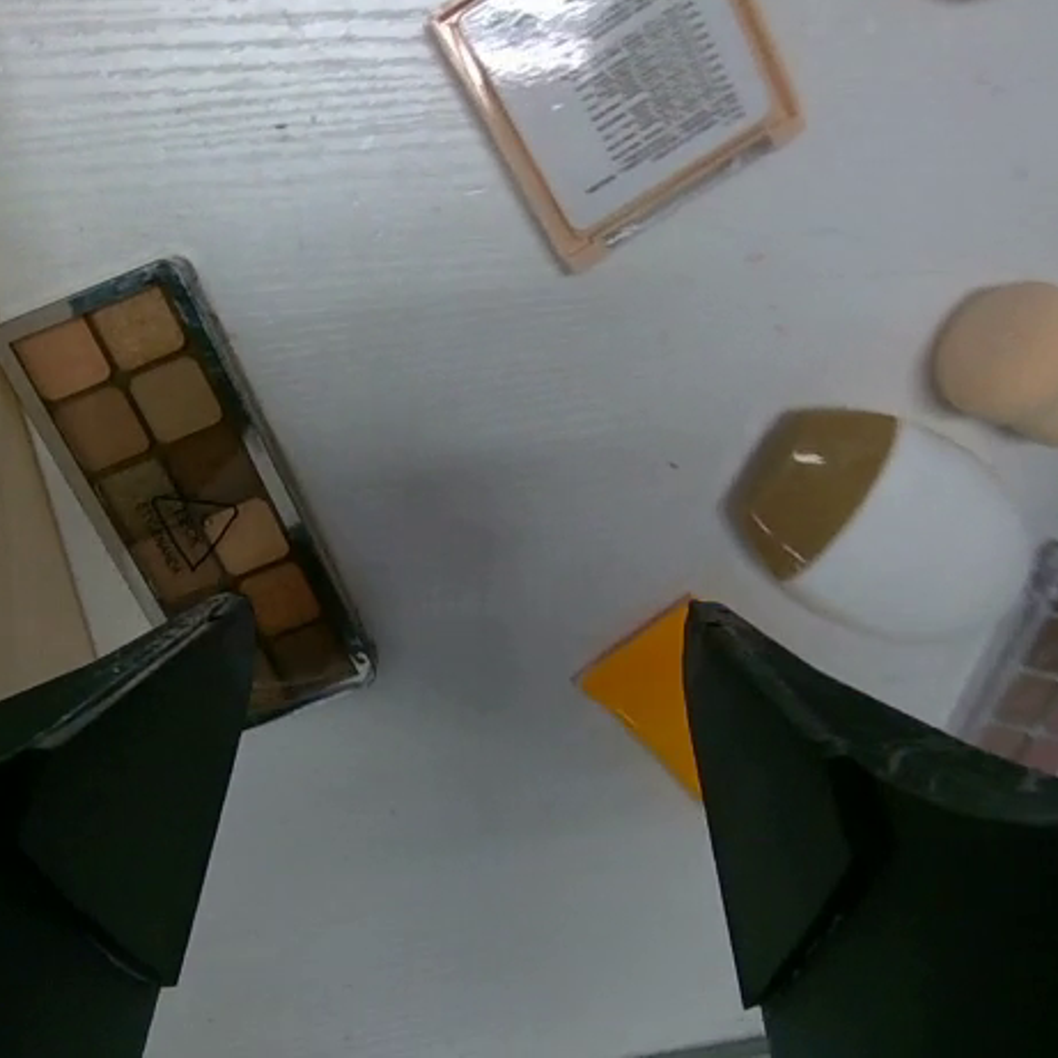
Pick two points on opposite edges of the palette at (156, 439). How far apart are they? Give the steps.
True span ~ 12.9 cm
Opposite edges: (83, 292), (291, 709)
Span in the image = sqrt((291 - 83)**2 + (709 - 292)**2) = 466 px
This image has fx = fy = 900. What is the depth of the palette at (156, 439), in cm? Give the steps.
Depth = focal length * true span / span in the image = 900 * 12.9 / 466 = 24.9 cm
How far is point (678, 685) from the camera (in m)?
0.28
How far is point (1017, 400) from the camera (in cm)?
23.5
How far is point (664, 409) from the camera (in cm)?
25.7
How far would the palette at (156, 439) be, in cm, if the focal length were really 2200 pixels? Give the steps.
Depth = focal length * true span / span in the image = 2200 * 12.9 / 466 = 60.9 cm
